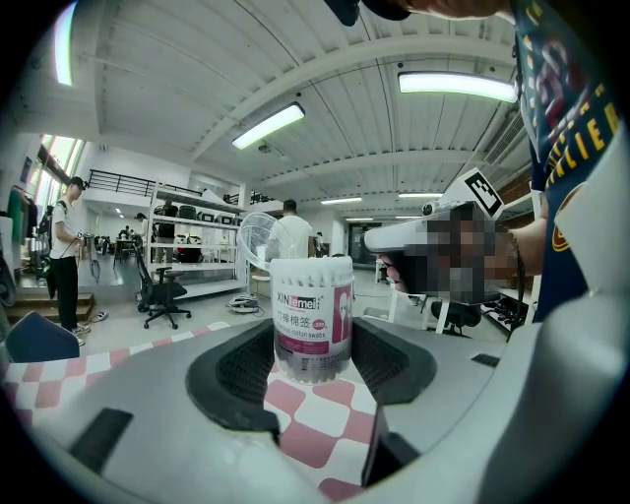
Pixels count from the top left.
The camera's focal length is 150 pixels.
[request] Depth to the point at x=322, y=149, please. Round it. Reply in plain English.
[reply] From the look of it, the point at x=322, y=149 is 8 ft from the camera.
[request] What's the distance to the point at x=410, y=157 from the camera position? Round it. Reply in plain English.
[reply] The point at x=410, y=157 is at a depth of 7 ft.
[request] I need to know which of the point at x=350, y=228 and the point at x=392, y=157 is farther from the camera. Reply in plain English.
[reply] Comparing how far the point at x=350, y=228 and the point at x=392, y=157 are from the camera, the farther is the point at x=350, y=228.
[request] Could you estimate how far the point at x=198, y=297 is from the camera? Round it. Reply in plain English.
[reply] The point at x=198, y=297 appears at a camera distance of 8 ft.
